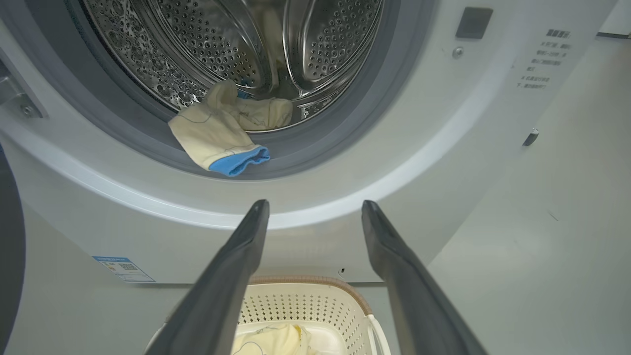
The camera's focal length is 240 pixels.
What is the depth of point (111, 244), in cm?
34.5
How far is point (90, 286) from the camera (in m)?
0.465
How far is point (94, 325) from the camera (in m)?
0.422
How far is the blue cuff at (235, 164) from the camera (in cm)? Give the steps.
Physical span: about 5.8 cm
Opposite edges: (214, 171), (269, 154)
Span in the image = sqrt((269 - 214)^2 + (171 - 154)^2) = 58 px
Distance from the camera = focal length * physical span / span in the image = 240 * 5.8 / 58 = 24.0 cm
